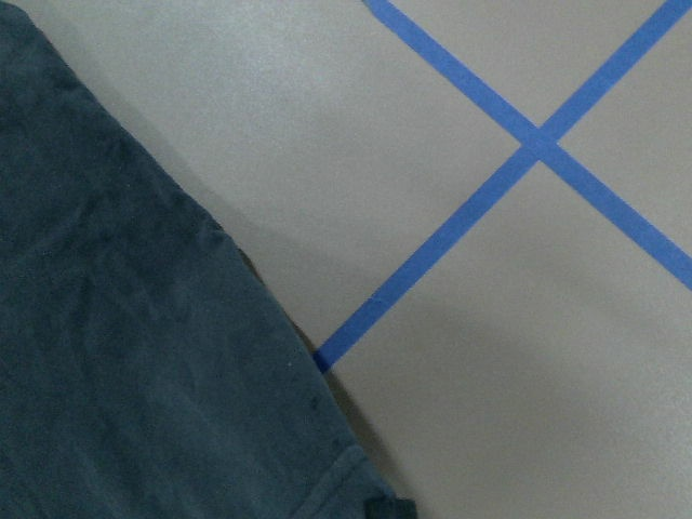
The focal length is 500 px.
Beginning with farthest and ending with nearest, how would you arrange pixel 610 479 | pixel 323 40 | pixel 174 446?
pixel 323 40
pixel 174 446
pixel 610 479

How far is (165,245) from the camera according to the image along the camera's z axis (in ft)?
0.793

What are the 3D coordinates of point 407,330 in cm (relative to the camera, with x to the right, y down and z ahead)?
(2.6, 3.2, 22.1)

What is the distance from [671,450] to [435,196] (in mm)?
140

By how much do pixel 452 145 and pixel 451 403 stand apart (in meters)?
0.115

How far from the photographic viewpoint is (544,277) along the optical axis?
0.214 m

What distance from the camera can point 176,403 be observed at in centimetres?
22.9

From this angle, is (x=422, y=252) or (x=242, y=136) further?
(x=242, y=136)

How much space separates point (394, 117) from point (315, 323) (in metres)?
0.103

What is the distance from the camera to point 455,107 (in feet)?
0.755

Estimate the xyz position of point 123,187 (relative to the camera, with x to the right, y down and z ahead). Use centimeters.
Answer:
(-11.1, -3.5, 24.9)

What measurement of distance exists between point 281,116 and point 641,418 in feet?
0.677

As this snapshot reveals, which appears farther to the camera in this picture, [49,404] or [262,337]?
[49,404]

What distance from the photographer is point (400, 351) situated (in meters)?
0.220

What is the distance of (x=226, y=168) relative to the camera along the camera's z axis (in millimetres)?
247

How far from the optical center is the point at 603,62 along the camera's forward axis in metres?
0.221

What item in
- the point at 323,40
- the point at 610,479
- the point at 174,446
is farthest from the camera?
the point at 323,40

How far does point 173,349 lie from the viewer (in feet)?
0.766

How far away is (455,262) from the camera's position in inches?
8.70

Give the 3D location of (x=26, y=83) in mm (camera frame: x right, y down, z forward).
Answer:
(-174, -94, 270)

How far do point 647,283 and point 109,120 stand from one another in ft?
0.866

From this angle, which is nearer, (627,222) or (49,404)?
(627,222)

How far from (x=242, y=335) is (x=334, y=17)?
0.160 meters
